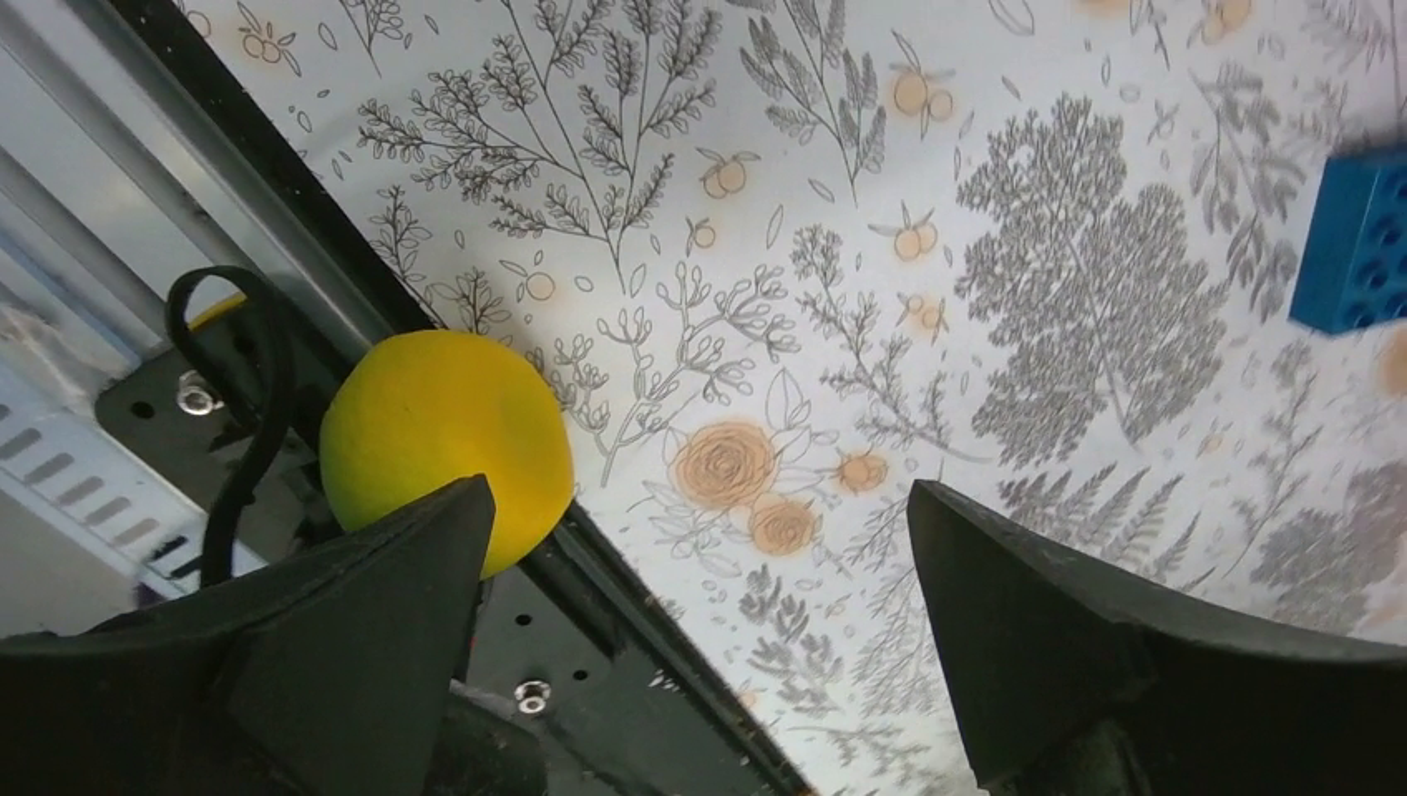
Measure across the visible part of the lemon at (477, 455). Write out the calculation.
True size: about 6.9 cm
Edges: (331, 405), (572, 487)
Size in the image = sqrt((572 - 331)^2 + (487 - 405)^2) = 255 px
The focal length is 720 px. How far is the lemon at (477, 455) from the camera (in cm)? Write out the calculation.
Distance = focal length * true size / size in the image = 720 * 6.9 / 255 = 19.5 cm
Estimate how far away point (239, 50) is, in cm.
18.5
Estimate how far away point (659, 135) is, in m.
0.21
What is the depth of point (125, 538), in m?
0.24
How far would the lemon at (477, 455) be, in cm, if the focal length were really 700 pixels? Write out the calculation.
Distance = focal length * true size / size in the image = 700 * 6.9 / 255 = 18.9 cm
